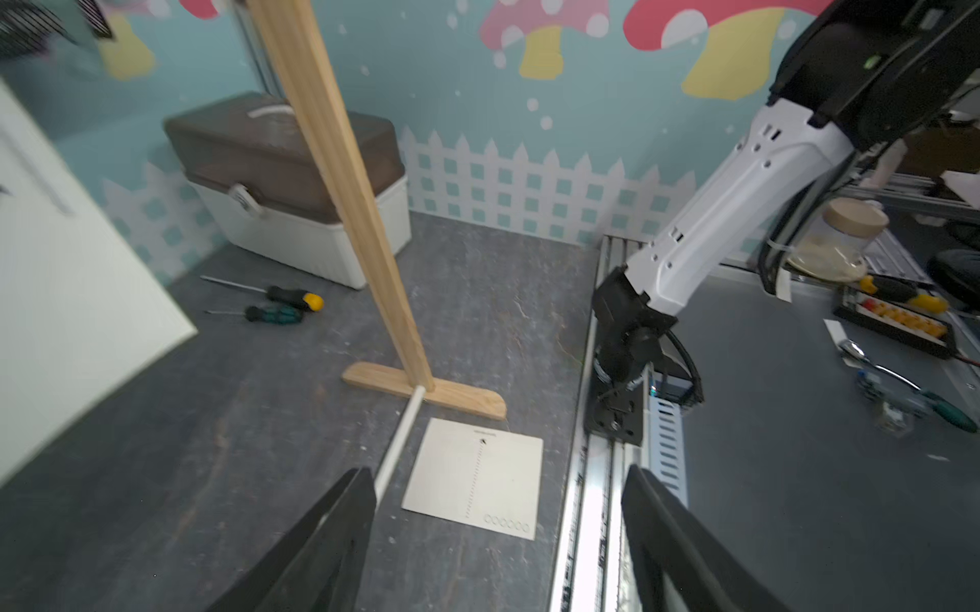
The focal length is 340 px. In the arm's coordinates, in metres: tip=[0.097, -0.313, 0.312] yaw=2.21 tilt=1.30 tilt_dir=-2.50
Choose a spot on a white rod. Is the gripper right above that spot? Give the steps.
White rod: pixel (393, 453)
Spot straight below the gripper: below the image
Gap right in the image ≈ -0.109 m
Gap up in the image ≈ 0.133 m
Image right, in the arm's axes = (cos(yaw), sin(yaw)) = (cos(2.21), sin(2.21)) = (-0.597, 0.803)
Image up, in the arm's axes = (-sin(yaw), cos(yaw)) = (-0.803, -0.597)
Move = gap right · image right + gap up · image up = -0.109 · (-0.597, 0.803) + 0.133 · (-0.803, -0.597) = (-0.042, -0.167) m
Goal = tip + move = (0.097, -0.313) + (-0.042, -0.167) = (0.055, -0.480) m
Distance to move = √((-0.042)² + (-0.167)²) = 0.172 m
Lined up (within 0.02 m)? 0.172 ≥ 0.02, so no
